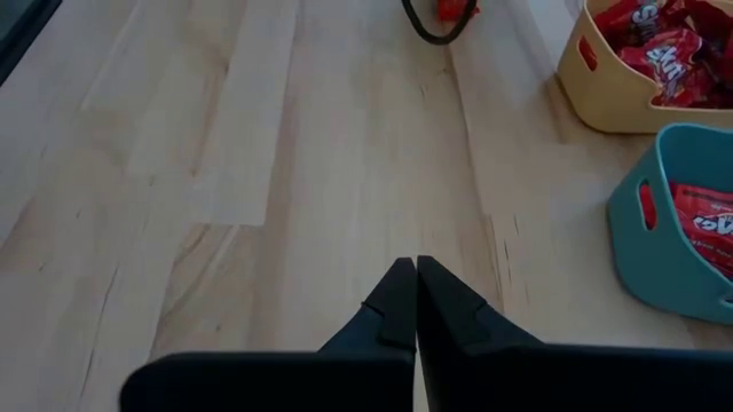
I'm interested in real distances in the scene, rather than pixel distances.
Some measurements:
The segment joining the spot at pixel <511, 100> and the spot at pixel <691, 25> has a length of 0.134 m.
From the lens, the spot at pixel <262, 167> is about 0.246 m away.
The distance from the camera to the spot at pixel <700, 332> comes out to 0.214 m.
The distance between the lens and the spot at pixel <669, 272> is 0.189 m.
